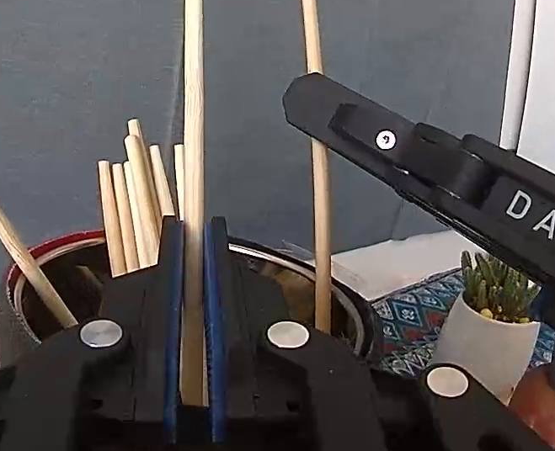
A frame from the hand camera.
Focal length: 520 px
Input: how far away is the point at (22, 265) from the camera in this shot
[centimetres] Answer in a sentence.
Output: The estimated depth of the point at (22, 265) from the camera is 13 centimetres.
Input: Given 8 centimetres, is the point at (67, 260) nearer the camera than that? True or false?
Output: False.
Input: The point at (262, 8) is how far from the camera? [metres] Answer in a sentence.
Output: The range from the camera to the point at (262, 8) is 0.41 metres.
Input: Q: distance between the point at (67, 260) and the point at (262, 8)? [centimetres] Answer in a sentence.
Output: The vector from the point at (67, 260) to the point at (262, 8) has a length of 33 centimetres.
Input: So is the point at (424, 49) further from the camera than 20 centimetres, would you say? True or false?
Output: True.
